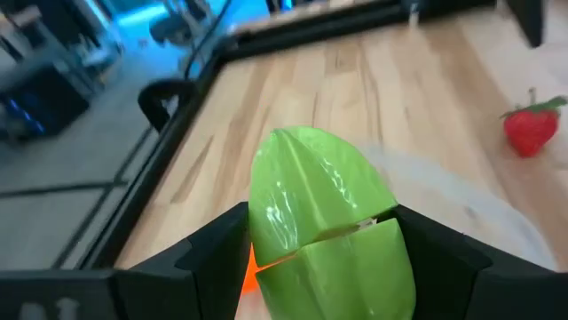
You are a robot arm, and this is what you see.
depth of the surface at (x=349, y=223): 8.0 centimetres.
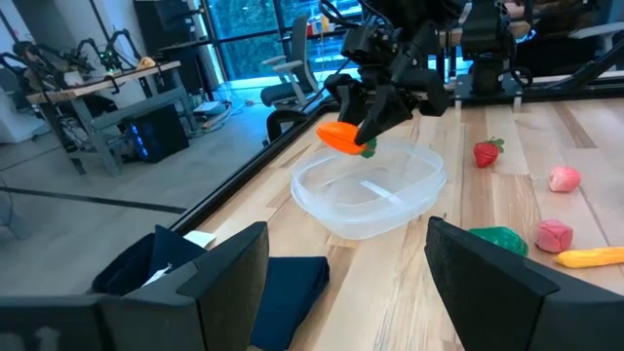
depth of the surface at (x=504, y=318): 6.7 centimetres.
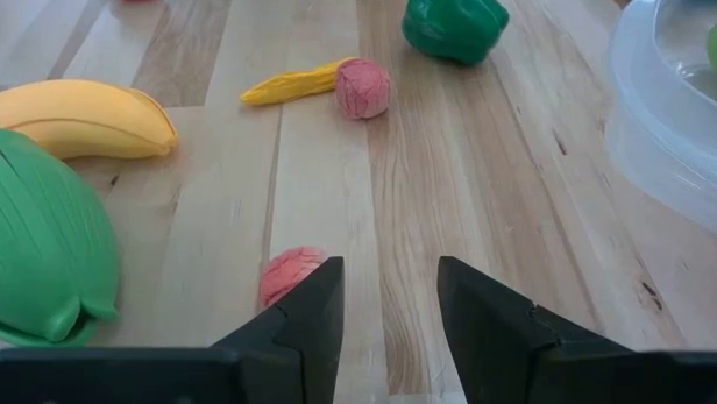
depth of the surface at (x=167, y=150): 17.6 centimetres.
